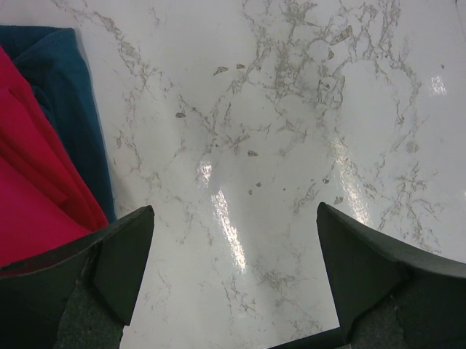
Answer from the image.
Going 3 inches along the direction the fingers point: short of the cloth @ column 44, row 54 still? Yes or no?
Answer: yes
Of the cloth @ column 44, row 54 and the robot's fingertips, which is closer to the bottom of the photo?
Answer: The robot's fingertips are closer to the bottom edge than the cloth @ column 44, row 54.
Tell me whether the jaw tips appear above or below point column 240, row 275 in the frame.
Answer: In the frame, the jaw tips are above point column 240, row 275.
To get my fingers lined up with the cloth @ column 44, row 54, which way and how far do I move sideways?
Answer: Just about 7.2 inches left.
